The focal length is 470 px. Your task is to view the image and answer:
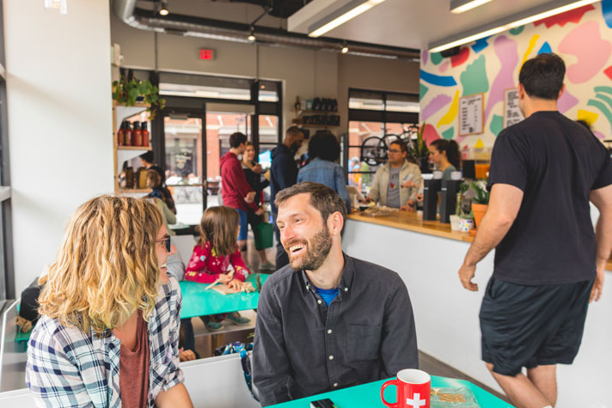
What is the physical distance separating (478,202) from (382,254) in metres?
1.23

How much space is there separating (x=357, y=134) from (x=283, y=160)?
582cm

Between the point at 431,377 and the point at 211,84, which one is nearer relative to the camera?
the point at 431,377

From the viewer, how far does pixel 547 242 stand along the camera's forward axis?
2090 millimetres

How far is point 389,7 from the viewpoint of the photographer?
523 cm

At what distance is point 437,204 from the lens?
448 centimetres

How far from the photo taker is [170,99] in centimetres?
867

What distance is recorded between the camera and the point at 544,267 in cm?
208

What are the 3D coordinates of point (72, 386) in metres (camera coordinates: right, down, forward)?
(-0.63, 0.49, 1.25)

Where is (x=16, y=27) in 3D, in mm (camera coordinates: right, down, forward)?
(-1909, -1163, 3061)

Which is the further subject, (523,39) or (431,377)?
(523,39)

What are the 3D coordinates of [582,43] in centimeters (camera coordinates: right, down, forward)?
(295, -172, 503)

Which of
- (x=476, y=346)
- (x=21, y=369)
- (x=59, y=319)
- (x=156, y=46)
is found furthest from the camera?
(x=156, y=46)

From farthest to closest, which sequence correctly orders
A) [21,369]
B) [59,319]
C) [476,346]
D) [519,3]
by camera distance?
[519,3], [476,346], [21,369], [59,319]

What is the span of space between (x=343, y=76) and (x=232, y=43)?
8.32ft

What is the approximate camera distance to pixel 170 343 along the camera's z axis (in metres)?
1.50

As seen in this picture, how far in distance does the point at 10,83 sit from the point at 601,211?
3569mm

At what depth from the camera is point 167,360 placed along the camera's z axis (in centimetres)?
149

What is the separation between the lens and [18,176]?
10.2 ft

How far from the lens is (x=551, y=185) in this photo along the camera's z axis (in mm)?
2083

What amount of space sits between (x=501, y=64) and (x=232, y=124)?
529 centimetres

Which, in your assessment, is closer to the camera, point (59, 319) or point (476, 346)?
point (59, 319)

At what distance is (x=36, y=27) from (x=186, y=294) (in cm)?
207
